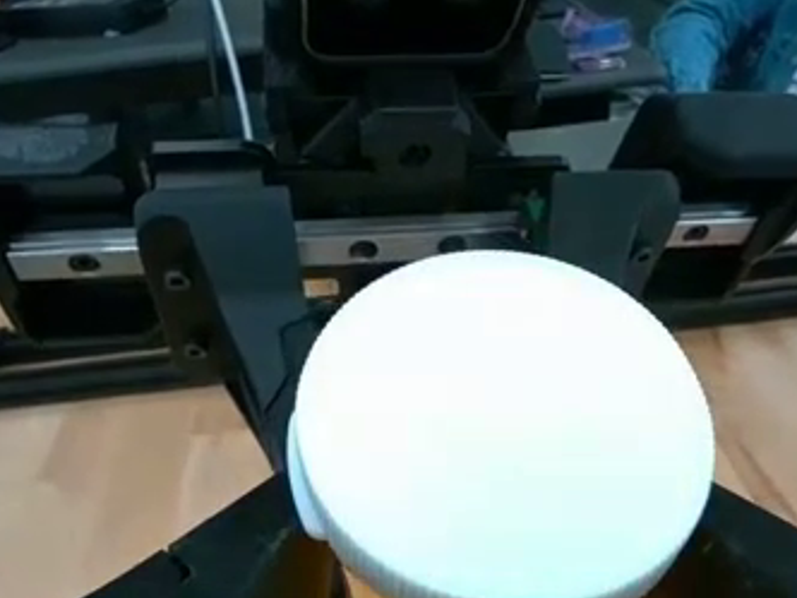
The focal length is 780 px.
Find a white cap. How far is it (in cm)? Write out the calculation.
Location: (500, 421)
Edge pixels: (313, 349), (688, 537)
Size in the image = √((688 - 313)² + (537 - 349)²) = 419 px
Physical size ≈ 4.3 cm
Distance = focal length × physical size / size in the image = 780 × 4.3 / 419 = 8.0 cm
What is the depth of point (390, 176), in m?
0.157
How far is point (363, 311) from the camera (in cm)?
8.8
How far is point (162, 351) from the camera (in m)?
0.533
